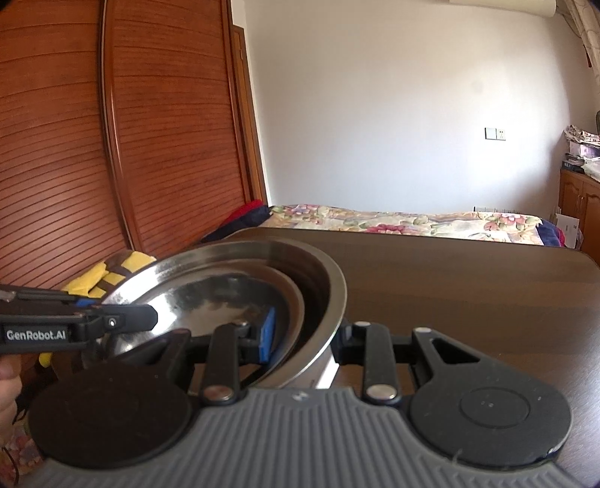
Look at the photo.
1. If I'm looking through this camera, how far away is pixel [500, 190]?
1614 mm
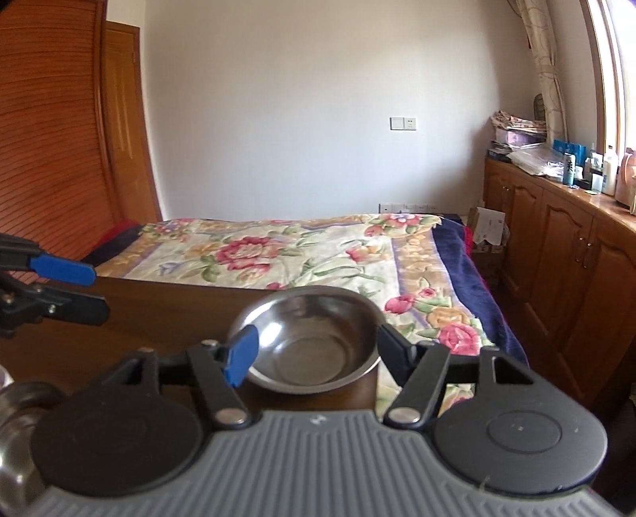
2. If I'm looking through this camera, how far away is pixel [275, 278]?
918 mm
